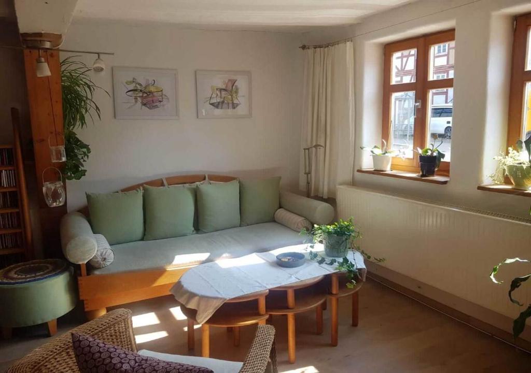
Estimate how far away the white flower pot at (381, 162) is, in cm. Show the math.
Opposite edges: (372, 162), (391, 162)
Actual size ≈ 17.7 cm
Apparent size = 391 - 372 = 19 px
Focal length ≈ 430 px
Depth = focal length × actual size / apparent size = 430 × 17.7 / 19 = 400.6 cm
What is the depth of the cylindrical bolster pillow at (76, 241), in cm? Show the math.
Opposite edges: (68, 213), (85, 263)
Actual size ≈ 39.2 cm
Apparent size = √((85 - 68)² + (263 - 213)²) = 53 px
Depth = focal length × actual size / apparent size = 430 × 39.2 / 53 = 318.0 cm
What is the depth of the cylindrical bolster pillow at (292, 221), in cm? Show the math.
Opposite edges: (274, 213), (310, 228)
Actual size ≈ 38.4 cm
Apparent size = √((310 - 274)² + (228 - 213)²) = 39 px
Depth = focal length × actual size / apparent size = 430 × 38.4 / 39 = 423.4 cm
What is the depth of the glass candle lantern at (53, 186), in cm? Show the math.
Opposite edges: (48, 167), (57, 207)
Actual size ≈ 29.5 cm
Apparent size = √((57 - 48)² + (207 - 167)²) = 41 px
Depth = focal length × actual size / apparent size = 430 × 29.5 / 41 = 309.4 cm
